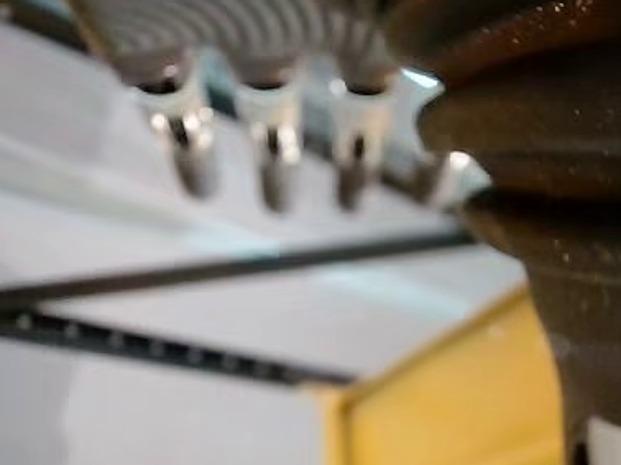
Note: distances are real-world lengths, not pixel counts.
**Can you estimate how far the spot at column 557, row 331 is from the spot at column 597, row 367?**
Best guess: 7 mm.

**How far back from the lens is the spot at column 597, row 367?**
Its depth is about 68 mm.

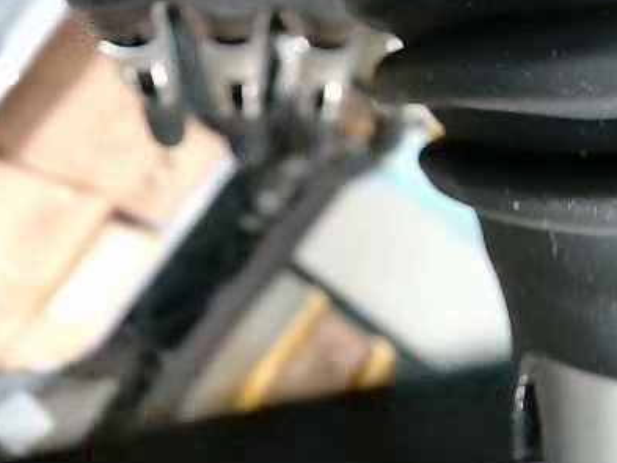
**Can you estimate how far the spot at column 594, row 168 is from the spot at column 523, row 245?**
Best guess: 15 mm.

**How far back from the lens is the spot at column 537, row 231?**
Its depth is about 71 mm.

